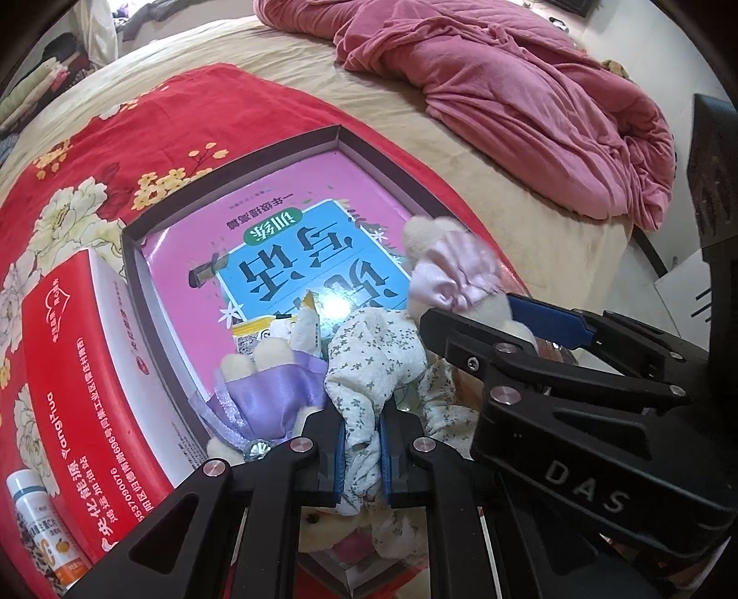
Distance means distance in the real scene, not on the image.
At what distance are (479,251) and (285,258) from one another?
0.446 feet

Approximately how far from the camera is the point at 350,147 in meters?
0.243

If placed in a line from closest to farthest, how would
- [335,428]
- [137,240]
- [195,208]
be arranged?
1. [335,428]
2. [137,240]
3. [195,208]

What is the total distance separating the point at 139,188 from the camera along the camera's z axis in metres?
0.215

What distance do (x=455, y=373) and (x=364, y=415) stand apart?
1.96 inches

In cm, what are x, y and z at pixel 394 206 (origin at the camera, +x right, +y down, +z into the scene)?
(2.6, -9.6, 23.6)

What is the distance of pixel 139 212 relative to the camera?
0.206m

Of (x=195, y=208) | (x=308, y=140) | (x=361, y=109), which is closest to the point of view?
(x=195, y=208)

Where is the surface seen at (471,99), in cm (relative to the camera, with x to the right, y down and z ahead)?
(13.7, -27.5, 26.6)

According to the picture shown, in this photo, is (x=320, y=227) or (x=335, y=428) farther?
(x=320, y=227)

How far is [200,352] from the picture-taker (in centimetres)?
16.6

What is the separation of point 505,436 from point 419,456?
0.087ft

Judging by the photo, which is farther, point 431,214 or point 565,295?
point 565,295

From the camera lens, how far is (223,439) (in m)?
0.101

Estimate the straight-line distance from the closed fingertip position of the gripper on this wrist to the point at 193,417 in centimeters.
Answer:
10.0

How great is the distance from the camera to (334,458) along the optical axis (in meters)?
0.074

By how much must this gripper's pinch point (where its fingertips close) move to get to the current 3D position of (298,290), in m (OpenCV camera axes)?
(-0.045, -0.052, 0.062)

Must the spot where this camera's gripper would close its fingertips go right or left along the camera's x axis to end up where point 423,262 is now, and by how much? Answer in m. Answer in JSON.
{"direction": "right", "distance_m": 0.027}

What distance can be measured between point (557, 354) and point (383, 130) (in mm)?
312

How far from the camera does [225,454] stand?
9.9cm

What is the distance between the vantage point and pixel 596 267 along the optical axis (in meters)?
0.282

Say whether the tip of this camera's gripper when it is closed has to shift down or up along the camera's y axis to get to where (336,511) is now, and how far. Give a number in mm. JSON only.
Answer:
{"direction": "down", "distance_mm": 36}

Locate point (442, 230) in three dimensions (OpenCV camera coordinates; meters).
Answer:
(0.038, -0.041, 0.129)

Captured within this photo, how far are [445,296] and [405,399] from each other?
4.8 cm

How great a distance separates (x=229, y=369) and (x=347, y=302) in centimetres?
10.1

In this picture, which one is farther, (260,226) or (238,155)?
(238,155)

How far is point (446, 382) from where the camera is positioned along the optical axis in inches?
4.69
